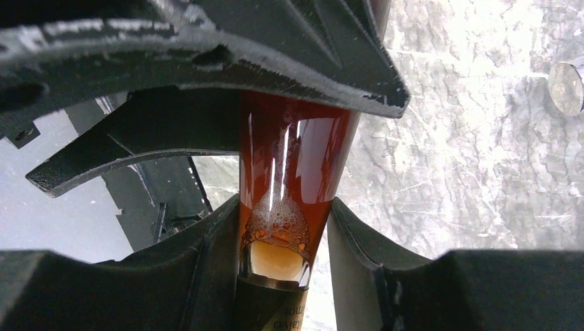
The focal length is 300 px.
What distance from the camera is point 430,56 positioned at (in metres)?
0.243

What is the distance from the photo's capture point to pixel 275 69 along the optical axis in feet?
0.231

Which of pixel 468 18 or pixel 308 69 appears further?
pixel 468 18

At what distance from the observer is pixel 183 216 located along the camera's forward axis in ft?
1.140

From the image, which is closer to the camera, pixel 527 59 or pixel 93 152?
pixel 93 152

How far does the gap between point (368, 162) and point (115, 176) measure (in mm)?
282

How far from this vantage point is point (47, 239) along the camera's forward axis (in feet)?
1.320

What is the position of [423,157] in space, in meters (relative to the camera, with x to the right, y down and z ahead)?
(0.118, -0.006, 0.277)

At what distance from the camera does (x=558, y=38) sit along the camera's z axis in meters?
0.225

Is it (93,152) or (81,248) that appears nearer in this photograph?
(93,152)

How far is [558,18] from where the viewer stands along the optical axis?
22.0cm

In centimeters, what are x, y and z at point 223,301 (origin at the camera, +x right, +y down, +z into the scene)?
(-2.6, 4.7, 10.3)

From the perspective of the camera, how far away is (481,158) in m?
0.270

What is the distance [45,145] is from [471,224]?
0.471 meters

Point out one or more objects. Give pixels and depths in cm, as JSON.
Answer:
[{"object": "wine bottle", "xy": [293, 165], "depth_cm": 11.1}]

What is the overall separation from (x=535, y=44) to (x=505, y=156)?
93mm

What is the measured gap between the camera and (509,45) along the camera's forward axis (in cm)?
23.1

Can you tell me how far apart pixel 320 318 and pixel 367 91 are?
1.196 ft
